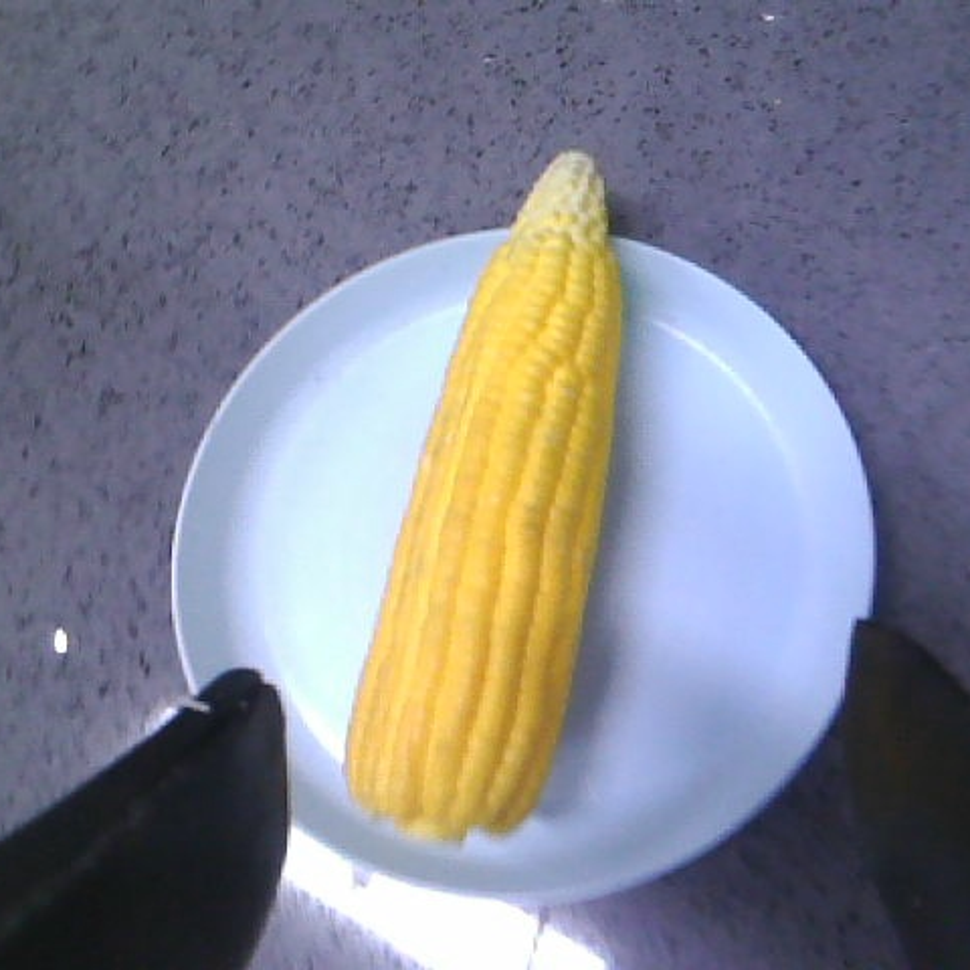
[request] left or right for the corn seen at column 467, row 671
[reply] Left
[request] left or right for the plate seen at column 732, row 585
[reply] Right
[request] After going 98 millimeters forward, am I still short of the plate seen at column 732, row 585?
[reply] Yes
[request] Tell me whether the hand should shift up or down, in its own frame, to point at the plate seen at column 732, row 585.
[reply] Down
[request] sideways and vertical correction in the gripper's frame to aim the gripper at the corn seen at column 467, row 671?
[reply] 0.022 meters left / 0.052 meters down
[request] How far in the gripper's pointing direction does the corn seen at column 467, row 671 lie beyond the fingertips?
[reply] 0.095 meters
